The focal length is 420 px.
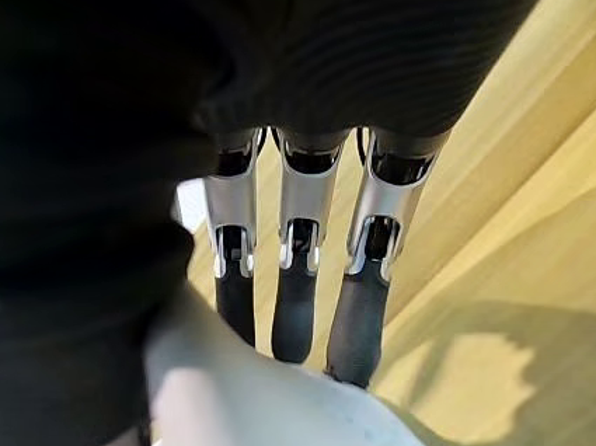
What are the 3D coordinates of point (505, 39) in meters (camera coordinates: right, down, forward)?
(0.030, -0.026, 0.068)

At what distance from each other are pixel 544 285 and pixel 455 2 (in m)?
0.063

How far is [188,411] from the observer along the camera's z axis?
0.053 m

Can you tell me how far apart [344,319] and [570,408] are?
0.059 metres

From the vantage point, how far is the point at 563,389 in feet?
0.233

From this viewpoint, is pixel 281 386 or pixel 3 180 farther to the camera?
pixel 281 386

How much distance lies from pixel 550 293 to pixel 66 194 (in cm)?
9.1

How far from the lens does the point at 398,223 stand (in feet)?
0.383

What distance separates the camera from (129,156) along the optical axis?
4.7 centimetres

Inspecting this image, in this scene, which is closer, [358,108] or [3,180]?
[3,180]

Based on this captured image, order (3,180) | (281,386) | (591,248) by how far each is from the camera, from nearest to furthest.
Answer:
(3,180)
(281,386)
(591,248)

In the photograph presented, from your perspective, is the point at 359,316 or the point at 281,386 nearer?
the point at 281,386

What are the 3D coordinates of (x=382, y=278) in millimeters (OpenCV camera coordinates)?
(25, 17, 127)

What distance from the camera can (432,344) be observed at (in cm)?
11.5

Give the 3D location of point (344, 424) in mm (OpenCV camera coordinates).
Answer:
(7, 29, 58)

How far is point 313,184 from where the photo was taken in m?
0.121

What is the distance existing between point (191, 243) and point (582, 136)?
11.3 centimetres

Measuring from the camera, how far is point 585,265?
0.087 meters

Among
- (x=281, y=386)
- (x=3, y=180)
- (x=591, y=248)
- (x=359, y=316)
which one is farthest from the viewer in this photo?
(x=359, y=316)

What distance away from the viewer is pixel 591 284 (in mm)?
83

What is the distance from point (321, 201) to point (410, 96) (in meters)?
0.054

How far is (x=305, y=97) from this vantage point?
0.228ft

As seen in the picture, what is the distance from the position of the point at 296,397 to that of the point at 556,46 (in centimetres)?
12.6
